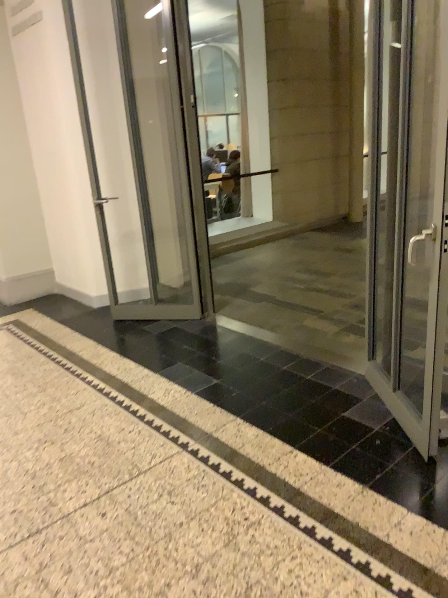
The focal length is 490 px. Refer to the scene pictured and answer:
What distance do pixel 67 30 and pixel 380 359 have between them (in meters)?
3.23

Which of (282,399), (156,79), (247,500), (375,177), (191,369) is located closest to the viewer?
(247,500)

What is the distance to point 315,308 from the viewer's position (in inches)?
167

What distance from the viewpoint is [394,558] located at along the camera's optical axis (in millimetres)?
1745

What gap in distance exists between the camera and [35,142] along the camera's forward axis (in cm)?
470

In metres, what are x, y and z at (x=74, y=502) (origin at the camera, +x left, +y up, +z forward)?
(0.65, -0.92, 2.16)

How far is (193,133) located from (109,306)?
1695 mm

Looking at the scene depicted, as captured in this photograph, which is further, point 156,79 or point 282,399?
point 156,79

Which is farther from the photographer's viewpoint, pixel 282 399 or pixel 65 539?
pixel 282 399

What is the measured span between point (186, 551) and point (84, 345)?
7.47ft

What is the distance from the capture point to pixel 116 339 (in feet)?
12.8

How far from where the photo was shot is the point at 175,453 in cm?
244

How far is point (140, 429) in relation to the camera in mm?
2672

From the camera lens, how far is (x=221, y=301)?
14.9 ft

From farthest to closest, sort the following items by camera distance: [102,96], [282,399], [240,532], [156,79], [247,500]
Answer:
1. [156,79]
2. [102,96]
3. [282,399]
4. [247,500]
5. [240,532]

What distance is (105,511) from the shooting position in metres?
2.09

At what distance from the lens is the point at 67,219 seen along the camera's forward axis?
15.6ft

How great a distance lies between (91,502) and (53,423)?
0.78m

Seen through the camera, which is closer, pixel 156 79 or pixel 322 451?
pixel 322 451

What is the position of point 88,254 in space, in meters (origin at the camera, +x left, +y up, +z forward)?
(1.26, 0.36, 4.64)

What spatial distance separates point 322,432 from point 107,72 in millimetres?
3425

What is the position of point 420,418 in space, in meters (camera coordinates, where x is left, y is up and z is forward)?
(-0.93, -0.59, 2.32)

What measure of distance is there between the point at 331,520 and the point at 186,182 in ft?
9.51
